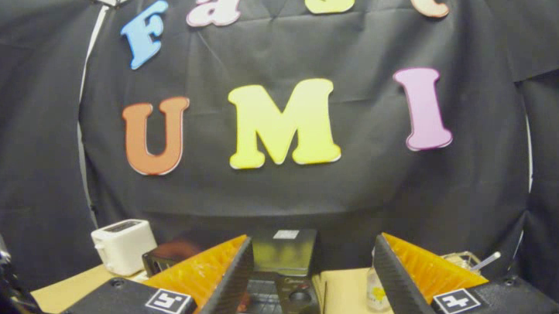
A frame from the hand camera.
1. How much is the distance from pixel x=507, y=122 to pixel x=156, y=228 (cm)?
They're about 131.1 cm apart.
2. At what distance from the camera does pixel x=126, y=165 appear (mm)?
Pixel x=126, y=165 sits about 798 mm away.
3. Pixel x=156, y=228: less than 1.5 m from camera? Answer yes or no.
yes
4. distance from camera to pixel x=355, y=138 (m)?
0.721 m from the camera.
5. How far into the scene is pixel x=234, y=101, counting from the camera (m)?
I'd estimate 0.805 m.
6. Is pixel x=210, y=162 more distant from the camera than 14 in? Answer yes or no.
yes
